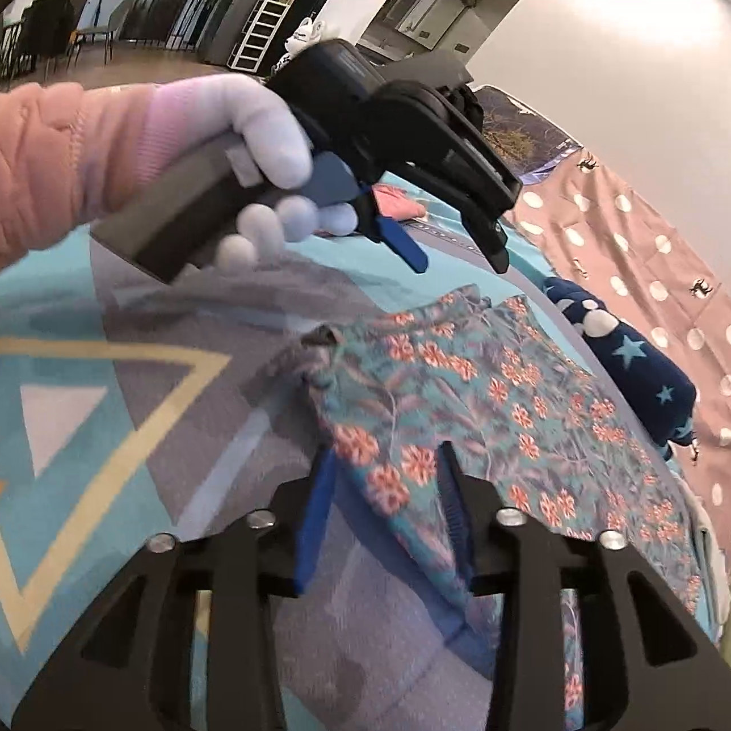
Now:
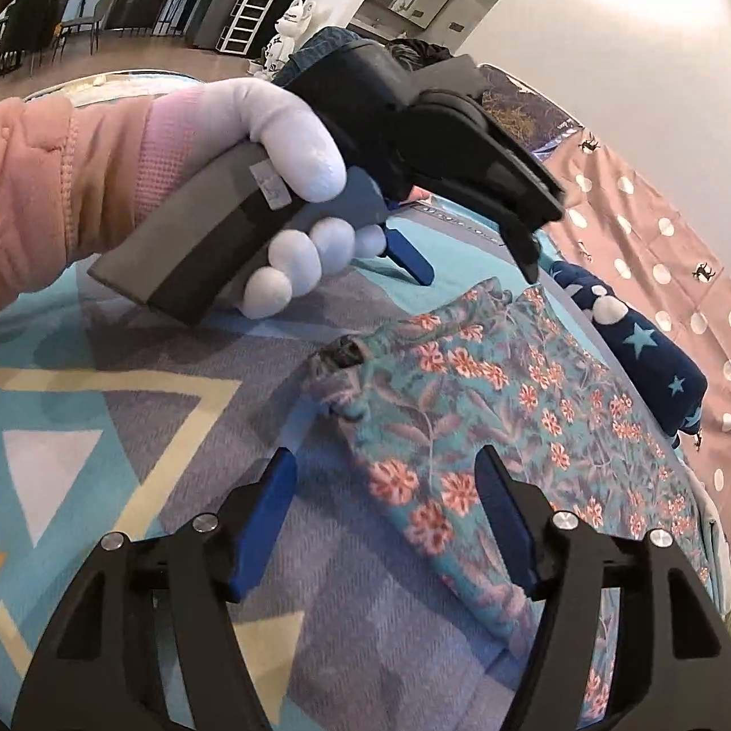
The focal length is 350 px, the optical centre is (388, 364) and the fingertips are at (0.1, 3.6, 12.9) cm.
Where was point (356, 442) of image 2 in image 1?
[323, 407]
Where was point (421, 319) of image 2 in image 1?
[395, 316]
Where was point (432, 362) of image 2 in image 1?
[401, 352]
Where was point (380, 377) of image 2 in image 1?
[350, 359]
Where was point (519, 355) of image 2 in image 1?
[491, 353]
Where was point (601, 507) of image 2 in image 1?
[574, 499]
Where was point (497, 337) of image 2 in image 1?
[469, 336]
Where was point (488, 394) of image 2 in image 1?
[455, 383]
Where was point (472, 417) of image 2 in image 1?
[437, 401]
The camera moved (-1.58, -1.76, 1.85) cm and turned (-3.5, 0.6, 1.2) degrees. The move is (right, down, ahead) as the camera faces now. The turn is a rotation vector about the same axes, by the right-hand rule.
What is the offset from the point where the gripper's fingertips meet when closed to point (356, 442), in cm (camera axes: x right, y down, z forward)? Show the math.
In image 1: (323, 407)
Lens distortion: small
With the camera's turn undone = (323, 407) rotated by (3.5, -0.6, -1.2) degrees = (320, 387)
Disparity in y = 387 - 442 = -55 px
Pixels from centre = 387 - 364 = 23 px
Depth = (focal length · move down - pixels from centre · move ahead) / disparity = (350 · (-1.76) - 23 · 1.85) / (-55) = (-616 - 42.55) / (-55) = -658.55 / (-55) = 12.0 cm
Right of the camera = (x - centre x) · depth / focal length = (356 - 388) · 12.0 / 350 = -1.1 cm
Down from the camera = (y - centre y) · depth / focal length = (442 - 364) · 12.0 / 350 = 2.7 cm
Offset = (right, down, depth) - fingertips = (-1.1, 2.7, 12.0) - (0.1, 3.6, 12.9) = (-1.2, -0.9, -0.9) cm
If I closed now, would that point be between the fingertips? maybe
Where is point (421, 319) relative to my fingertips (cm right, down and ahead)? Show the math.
In image 1: (395, 316)
Lens distortion: small
With the camera's turn undone = (395, 316) rotated by (3.5, -0.6, -1.2) degrees = (390, 294)
Disparity in x = 390 - 421 = -31 px
Pixels from centre = 390 - 388 = 2 px
Depth = (focal length · move right - pixels from centre · move ahead) / disparity = (350 · (-1.58) - 2 · 1.85) / (-31) = (-553 - 3.7) / (-31) = -556.7 / (-31) = 18.0 cm
Right of the camera = (x - centre x) · depth / focal length = (421 - 388) · 18.0 / 350 = 1.7 cm
Down from the camera = (y - centre y) · depth / focal length = (319 - 364) · 18.0 / 350 = -2.3 cm
Offset = (right, down, depth) - fingertips = (1.7, -2.3, 18.0) - (0.1, 3.6, 12.9) = (1.6, -5.9, 5.1) cm
If I closed now, would that point be between the fingertips? no
